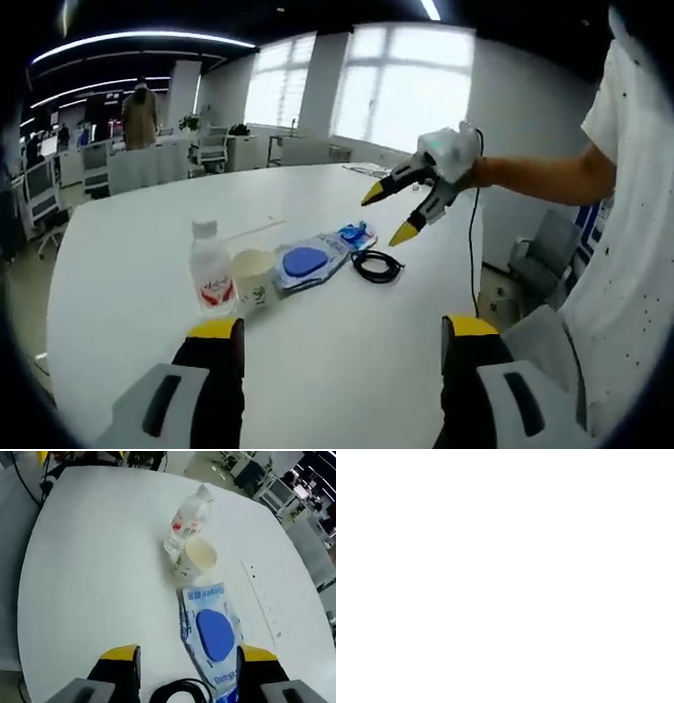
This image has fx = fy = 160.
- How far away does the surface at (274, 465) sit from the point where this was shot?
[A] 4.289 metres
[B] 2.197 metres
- B
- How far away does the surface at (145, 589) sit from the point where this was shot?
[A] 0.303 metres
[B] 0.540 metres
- A
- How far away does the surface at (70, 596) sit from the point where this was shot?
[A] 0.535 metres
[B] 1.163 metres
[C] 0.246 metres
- C
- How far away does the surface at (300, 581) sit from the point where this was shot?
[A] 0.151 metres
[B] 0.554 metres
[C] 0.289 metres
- B
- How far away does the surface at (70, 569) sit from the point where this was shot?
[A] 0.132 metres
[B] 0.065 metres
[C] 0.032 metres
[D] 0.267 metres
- D
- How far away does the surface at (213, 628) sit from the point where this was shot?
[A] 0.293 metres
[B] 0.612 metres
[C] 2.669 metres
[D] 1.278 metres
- A
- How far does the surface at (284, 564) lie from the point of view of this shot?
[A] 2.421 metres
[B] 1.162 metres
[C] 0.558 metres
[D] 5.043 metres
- C
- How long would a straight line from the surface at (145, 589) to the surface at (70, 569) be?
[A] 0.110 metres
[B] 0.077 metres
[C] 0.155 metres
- C
